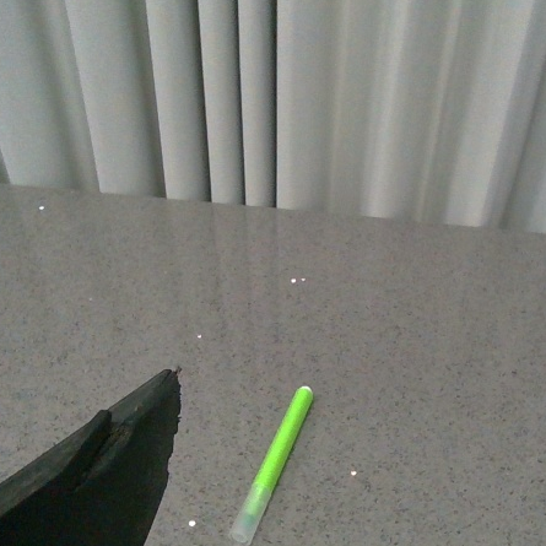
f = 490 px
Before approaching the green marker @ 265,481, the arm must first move 56mm to the left and 215mm down.
